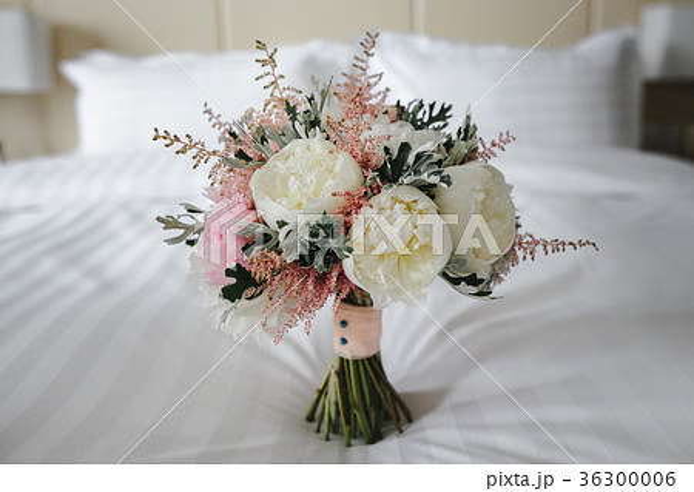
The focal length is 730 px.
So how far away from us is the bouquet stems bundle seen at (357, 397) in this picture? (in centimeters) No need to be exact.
64 centimeters
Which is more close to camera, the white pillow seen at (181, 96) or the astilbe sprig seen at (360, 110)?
the astilbe sprig
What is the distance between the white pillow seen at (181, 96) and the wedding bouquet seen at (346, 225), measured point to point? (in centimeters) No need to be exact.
104 centimeters
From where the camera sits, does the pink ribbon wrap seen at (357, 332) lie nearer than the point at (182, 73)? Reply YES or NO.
YES
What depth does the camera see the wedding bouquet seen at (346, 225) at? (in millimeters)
555 millimeters
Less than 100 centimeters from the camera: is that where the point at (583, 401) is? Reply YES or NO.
YES
